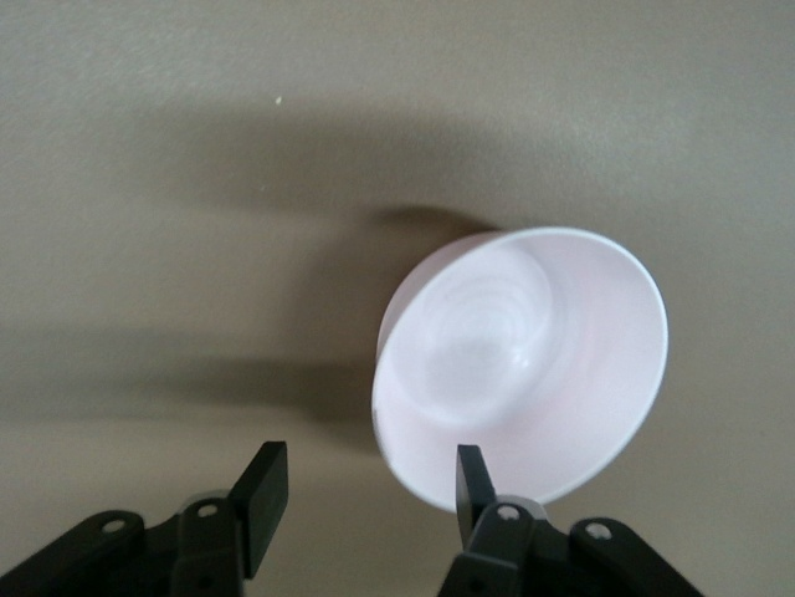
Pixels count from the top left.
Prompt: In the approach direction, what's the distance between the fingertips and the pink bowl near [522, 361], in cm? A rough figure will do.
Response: 6

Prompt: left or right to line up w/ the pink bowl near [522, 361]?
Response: right

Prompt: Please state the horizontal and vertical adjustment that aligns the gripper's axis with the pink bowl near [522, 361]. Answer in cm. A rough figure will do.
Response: 6 right, 3 up

